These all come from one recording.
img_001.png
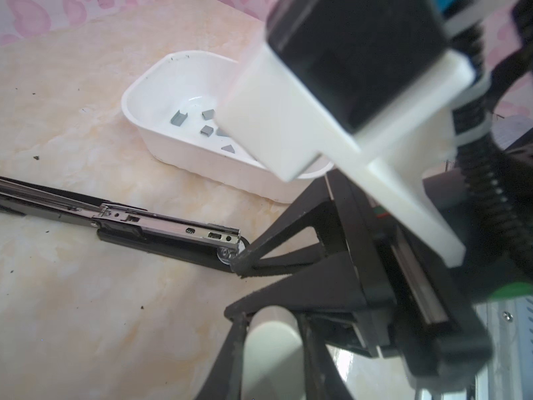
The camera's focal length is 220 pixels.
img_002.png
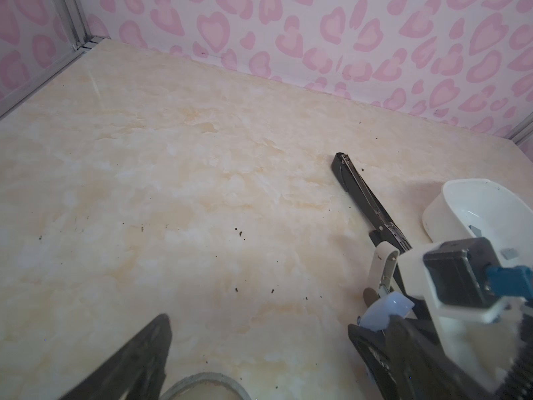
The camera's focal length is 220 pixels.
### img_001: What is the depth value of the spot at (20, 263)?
About 20.9 centimeters from the camera.

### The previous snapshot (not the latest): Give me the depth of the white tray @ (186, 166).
I'd say 27.3 centimeters.

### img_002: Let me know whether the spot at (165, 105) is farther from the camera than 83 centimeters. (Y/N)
N

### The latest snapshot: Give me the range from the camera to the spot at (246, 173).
It's about 35.6 centimeters away.

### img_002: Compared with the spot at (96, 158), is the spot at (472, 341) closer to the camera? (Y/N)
Y

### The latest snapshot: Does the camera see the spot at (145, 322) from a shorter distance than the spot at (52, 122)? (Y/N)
Y

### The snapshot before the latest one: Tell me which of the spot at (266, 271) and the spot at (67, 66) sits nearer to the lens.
Looks like the spot at (266, 271).

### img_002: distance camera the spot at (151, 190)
Depth: 30.5 centimeters.

